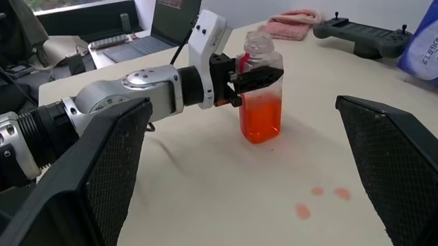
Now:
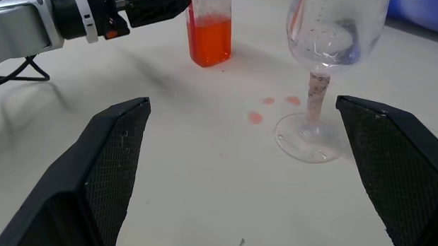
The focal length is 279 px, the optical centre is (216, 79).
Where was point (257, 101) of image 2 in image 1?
[305, 190]
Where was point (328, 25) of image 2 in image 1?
hidden
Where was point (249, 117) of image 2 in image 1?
[296, 210]
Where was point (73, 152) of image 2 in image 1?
on the gripper
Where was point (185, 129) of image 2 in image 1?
[234, 216]
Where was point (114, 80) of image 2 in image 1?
[171, 149]
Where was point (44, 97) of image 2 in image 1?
hidden
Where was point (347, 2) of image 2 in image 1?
hidden
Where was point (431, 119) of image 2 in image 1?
out of view
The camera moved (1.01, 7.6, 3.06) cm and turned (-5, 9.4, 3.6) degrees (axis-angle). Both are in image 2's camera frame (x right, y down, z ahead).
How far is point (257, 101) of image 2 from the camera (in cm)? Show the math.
In image 1: (305, 190)
Lens distortion: small
With the camera's turn undone = (305, 190) rotated by (5, -9.4, -3.6) degrees = (260, 155)
Shift in y = 155 - 101 = 54 px
Pixels from centre = 155 - 79 = 76 px
Depth = (focal length * move down - pixels from centre * move ahead) / shift = (279 * 7.6 - 76 * 3.06) / 54 = (2120.4 - 232.56) / 54 = 1887.84 / 54 = 35.0 cm
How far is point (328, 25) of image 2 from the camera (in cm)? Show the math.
In image 1: hidden, so can't triangulate
Estimated depth ≈ 20.4 cm
